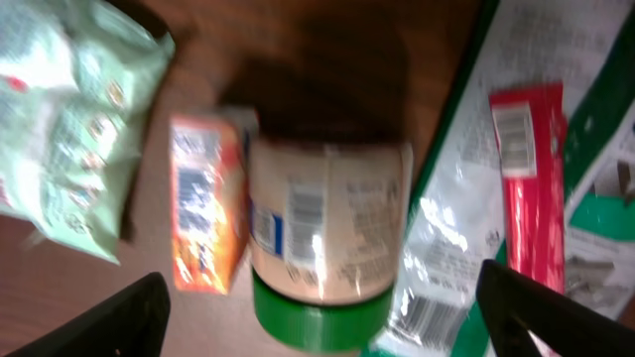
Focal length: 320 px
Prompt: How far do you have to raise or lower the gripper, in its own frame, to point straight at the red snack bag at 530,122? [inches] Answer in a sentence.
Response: Looking through the wrist camera, the vertical separation between the gripper's forward line and the red snack bag at 530,122 is 1.3 inches up.

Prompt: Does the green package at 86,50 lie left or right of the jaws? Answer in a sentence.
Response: With respect to the fingers, the green package at 86,50 is located on the left.

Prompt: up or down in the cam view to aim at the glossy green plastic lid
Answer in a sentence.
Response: As shown by the wrist cam, the gripper reaches the glossy green plastic lid in aim by moving down.

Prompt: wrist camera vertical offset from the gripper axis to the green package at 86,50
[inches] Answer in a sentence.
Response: In the gripper's frame, the green package at 86,50 sits relative to its pointing line, up or down, at 2.5 inches up.

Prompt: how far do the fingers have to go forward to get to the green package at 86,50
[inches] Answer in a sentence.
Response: Only counting the approach direction, the green package at 86,50 is forward of the fingertip plane by 2.8 inches.

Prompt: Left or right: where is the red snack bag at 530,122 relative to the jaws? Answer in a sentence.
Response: The side of the gripper that the red snack bag at 530,122 is on is the right.

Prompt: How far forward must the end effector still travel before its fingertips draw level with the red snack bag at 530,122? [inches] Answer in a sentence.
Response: The forward offset of the red snack bag at 530,122 from the gripper's fingertips along the tool axis is 2.8 inches.

